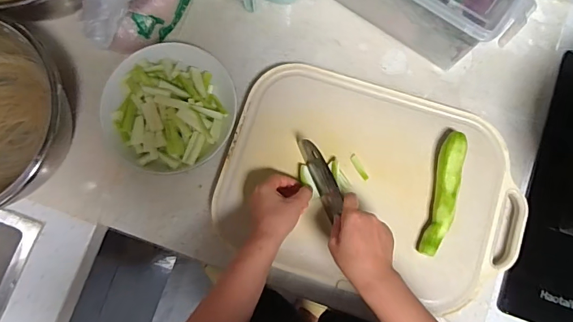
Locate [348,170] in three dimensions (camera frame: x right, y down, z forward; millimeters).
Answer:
(92, 15, 617)

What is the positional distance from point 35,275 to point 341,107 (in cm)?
52.4

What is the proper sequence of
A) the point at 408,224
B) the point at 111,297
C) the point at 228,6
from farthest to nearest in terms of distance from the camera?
the point at 111,297 → the point at 228,6 → the point at 408,224

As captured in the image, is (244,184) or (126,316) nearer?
(244,184)

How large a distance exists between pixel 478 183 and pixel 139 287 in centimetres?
114.2

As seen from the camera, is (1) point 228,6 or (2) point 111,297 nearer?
(1) point 228,6

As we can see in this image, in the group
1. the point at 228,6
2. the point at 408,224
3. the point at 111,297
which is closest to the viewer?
the point at 408,224

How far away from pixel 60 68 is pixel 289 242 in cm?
45.3

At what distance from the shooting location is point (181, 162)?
0.615 meters

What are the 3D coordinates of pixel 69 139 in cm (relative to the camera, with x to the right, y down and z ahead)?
(-32.8, -3.3, 63.1)

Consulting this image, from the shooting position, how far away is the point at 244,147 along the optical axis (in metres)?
0.627

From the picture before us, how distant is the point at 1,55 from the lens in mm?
612

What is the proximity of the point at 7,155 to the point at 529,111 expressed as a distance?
0.798m

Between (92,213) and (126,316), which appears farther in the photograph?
(126,316)

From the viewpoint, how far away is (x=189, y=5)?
0.682m

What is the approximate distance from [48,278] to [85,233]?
0.086 metres

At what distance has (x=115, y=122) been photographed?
2.065 feet

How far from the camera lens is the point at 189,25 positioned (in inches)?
26.87

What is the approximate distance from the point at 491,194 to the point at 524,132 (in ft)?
0.407

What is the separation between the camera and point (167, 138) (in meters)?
0.604

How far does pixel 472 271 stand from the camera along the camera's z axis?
583mm

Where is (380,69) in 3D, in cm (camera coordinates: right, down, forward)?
(15.1, -14.7, 66.6)

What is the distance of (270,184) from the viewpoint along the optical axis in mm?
566
